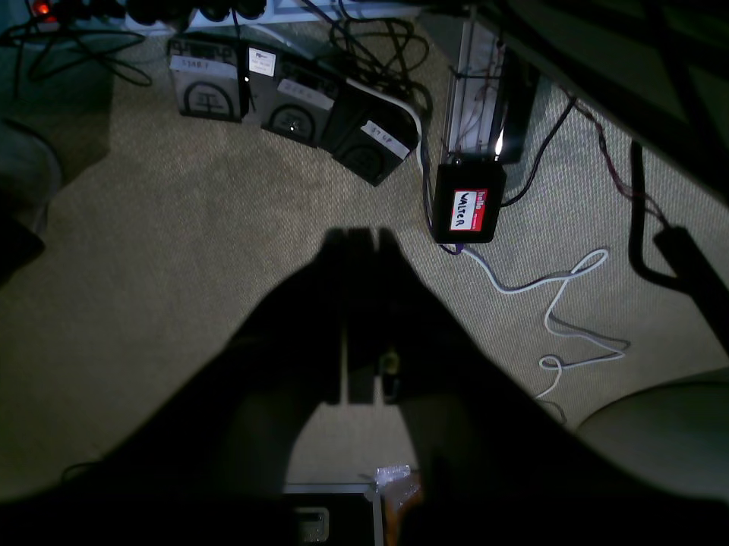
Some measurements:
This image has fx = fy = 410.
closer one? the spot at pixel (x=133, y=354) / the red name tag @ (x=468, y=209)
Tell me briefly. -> The closer one is the red name tag @ (x=468, y=209).
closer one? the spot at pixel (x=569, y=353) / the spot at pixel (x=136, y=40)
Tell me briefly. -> The closer one is the spot at pixel (x=136, y=40).
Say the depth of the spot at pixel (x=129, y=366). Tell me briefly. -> Its depth is about 1018 millimeters.
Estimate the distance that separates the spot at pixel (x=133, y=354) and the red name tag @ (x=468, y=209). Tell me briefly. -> Just about 851 millimeters.
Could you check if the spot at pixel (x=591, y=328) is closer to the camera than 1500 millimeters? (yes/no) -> Yes
